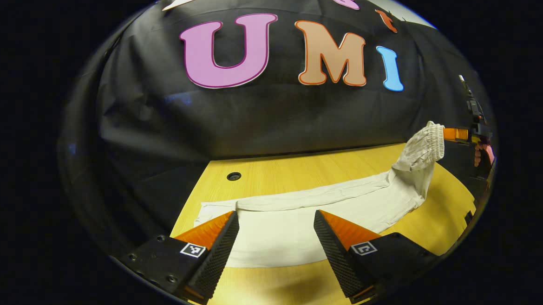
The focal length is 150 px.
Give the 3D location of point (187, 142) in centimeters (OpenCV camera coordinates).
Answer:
(-17.9, -2.3, 28.1)

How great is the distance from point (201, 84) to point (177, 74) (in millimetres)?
58

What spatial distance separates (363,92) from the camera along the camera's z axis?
0.253 meters

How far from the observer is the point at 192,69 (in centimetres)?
19.6

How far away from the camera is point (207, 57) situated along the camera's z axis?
188mm

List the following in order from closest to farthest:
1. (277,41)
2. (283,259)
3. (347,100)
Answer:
(283,259)
(277,41)
(347,100)

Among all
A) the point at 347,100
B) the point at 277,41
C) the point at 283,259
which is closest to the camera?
the point at 283,259

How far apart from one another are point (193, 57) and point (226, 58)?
64mm

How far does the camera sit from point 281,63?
215 mm

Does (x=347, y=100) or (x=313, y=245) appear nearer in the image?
(x=313, y=245)

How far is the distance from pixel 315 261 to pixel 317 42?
0.387 metres

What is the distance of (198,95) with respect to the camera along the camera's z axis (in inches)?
8.86

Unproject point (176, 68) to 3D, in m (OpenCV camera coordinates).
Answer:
(-0.173, -0.171, 0.185)

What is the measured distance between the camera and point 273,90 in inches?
9.59

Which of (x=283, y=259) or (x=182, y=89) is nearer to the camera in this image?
(x=283, y=259)

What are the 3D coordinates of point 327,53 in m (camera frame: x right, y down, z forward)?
(0.105, -0.214, 0.206)

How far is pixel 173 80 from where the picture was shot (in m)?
0.198

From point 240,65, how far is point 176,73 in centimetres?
12.1

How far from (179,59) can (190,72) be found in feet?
0.135

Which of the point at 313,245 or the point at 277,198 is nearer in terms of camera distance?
the point at 313,245

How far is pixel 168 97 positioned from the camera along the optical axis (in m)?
0.217

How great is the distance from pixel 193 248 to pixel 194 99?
0.845ft

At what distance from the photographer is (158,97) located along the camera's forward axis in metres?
0.210
